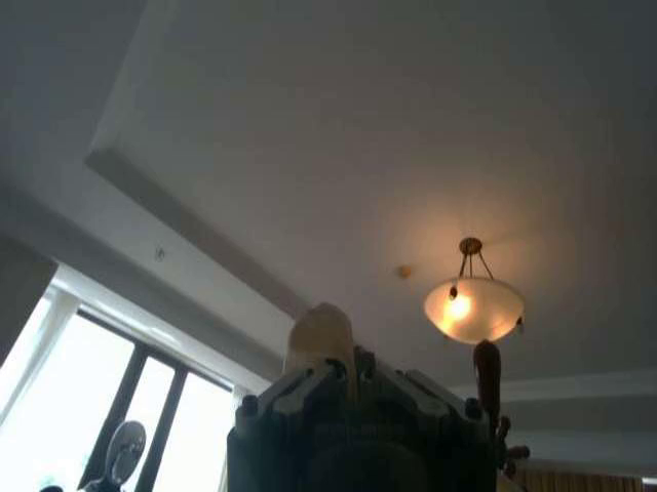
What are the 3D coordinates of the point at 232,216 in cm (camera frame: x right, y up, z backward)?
(-75.2, 18.0, -248.4)

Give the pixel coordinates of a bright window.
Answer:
[123, 410]

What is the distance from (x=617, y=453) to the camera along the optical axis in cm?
376.4

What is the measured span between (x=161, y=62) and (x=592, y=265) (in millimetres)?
2747

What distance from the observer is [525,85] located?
1466mm

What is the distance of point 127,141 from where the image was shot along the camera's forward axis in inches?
84.43

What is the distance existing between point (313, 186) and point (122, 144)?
4.180ft

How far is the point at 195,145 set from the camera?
206.1 centimetres

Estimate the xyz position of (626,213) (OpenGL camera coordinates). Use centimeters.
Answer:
(163.0, 14.6, -183.8)

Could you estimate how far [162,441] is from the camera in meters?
4.20

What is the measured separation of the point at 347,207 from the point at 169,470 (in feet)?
12.26

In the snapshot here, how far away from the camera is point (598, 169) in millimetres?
1686

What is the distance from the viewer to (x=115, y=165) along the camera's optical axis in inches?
90.39

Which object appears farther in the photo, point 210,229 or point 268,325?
point 268,325

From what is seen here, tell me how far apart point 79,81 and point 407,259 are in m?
2.15

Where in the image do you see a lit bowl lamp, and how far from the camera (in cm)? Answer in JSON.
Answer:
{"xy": [472, 308], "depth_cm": 189.4}

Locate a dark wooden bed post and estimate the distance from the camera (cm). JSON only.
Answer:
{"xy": [488, 379], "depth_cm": 111.6}

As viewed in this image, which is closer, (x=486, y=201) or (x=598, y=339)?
(x=486, y=201)

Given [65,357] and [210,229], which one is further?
[65,357]

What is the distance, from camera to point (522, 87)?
1.48 m
